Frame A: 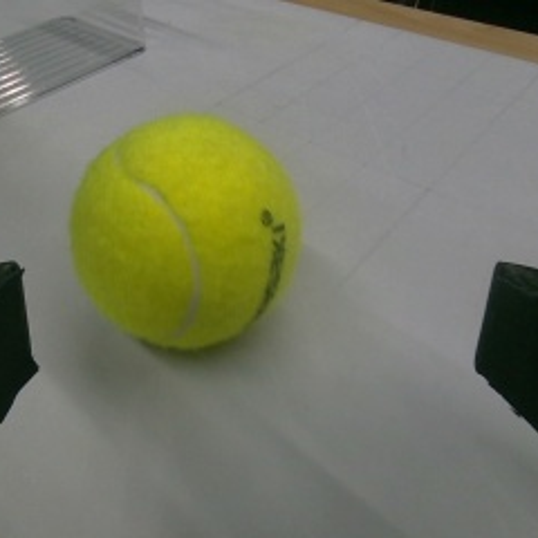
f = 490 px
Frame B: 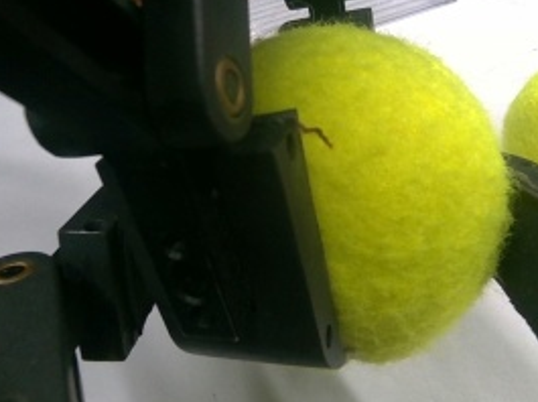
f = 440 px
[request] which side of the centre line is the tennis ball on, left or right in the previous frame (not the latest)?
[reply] left
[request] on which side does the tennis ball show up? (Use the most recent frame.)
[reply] right
